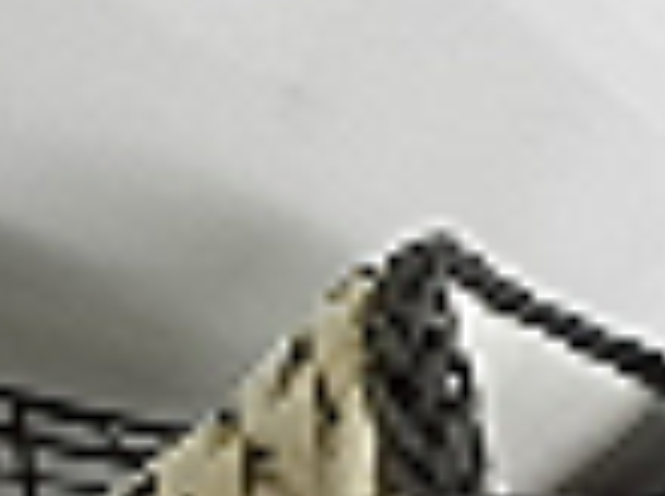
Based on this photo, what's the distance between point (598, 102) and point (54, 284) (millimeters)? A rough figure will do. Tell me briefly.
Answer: Best guess: 254 mm.
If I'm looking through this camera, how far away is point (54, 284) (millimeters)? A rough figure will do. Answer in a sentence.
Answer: Its depth is about 488 mm.
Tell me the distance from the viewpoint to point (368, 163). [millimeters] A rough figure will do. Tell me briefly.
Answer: Somewhere near 495 mm.
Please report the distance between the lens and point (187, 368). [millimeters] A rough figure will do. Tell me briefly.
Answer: 543 mm, roughly.
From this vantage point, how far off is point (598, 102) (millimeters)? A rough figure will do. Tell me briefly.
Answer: 509 mm, roughly.
